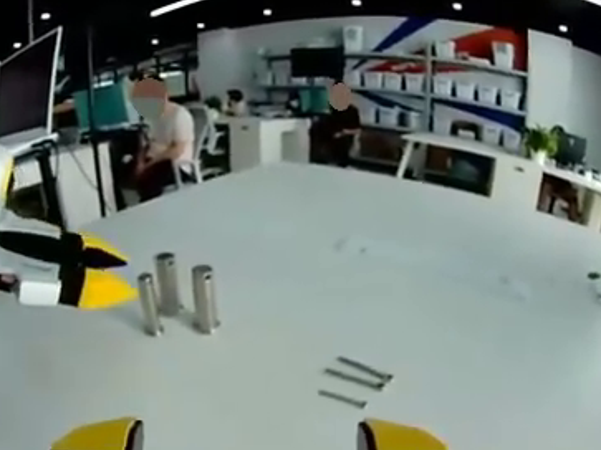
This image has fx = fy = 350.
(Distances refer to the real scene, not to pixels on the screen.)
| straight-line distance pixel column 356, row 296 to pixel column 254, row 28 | 623.4 cm. |
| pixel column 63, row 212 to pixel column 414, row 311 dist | 211.8 cm. |
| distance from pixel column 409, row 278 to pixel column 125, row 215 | 53.1 cm. |
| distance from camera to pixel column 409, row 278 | 44.9 cm. |
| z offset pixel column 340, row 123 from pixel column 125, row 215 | 360.2 cm. |
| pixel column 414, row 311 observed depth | 37.4 cm. |
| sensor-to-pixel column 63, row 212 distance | 179.2 cm. |
